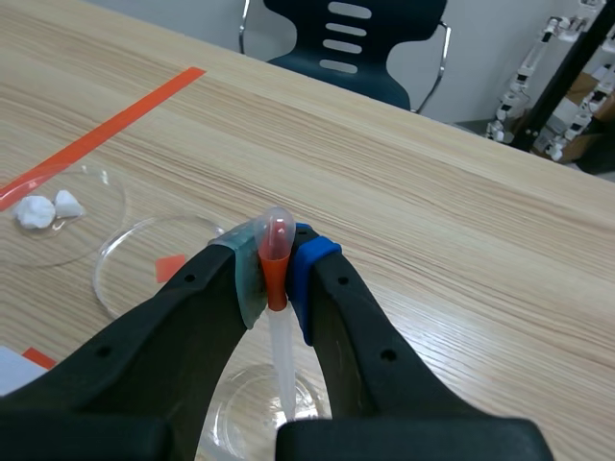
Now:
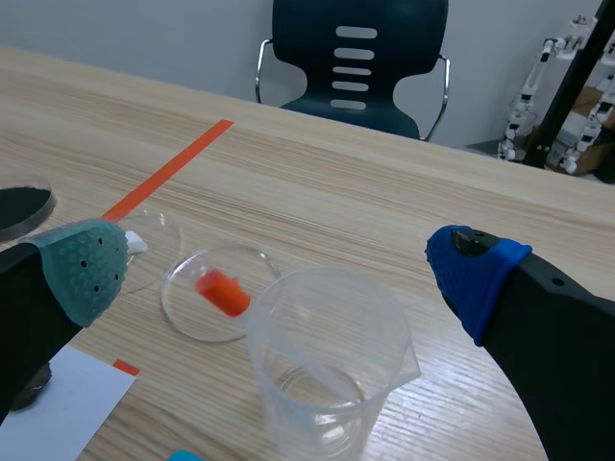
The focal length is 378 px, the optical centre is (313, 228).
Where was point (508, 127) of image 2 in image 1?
[500, 107]
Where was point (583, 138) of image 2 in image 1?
[572, 127]
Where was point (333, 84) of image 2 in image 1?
[325, 43]
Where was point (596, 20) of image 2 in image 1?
[604, 2]
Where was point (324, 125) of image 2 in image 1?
[308, 84]
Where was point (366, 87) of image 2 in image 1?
[359, 50]
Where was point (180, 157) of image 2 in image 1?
[137, 106]
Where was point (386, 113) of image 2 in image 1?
[378, 80]
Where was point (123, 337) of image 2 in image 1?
[41, 320]
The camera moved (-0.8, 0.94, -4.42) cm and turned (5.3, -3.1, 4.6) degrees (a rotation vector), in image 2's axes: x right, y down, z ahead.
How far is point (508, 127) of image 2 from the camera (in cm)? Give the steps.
Same point in image 1: (500, 107)
Lens distortion: small
Without the rotation = (500, 107) rotated by (-5.3, 3.1, -4.6) degrees = (512, 126)
Shift in x = 512 − 508 = 4 px, too small to triangulate
Depth ≈ 160.8 cm
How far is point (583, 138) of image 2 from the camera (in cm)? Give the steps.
Same point in image 1: (572, 127)
Lens distortion: small
Without the rotation = (572, 127) rotated by (-5.3, 3.1, -4.6) degrees = (589, 139)
Shift in x = 589 − 583 = 6 px, too small to triangulate
Depth ≈ 161.7 cm
